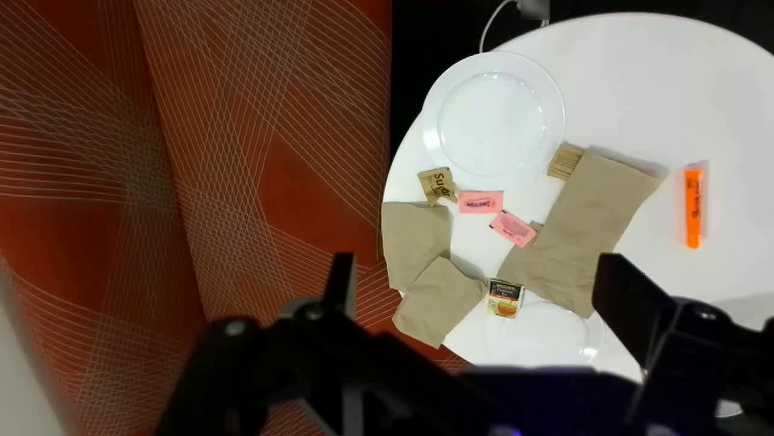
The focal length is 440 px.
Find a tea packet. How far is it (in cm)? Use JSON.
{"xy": [505, 298], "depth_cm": 70.0}
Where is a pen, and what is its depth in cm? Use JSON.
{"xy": [693, 208], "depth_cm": 58.3}
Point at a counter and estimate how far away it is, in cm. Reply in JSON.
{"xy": [635, 72], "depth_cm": 53.5}
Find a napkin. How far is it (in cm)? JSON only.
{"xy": [595, 206], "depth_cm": 61.4}
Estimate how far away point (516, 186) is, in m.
0.62
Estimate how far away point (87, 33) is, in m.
0.85
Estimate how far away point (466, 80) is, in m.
0.57
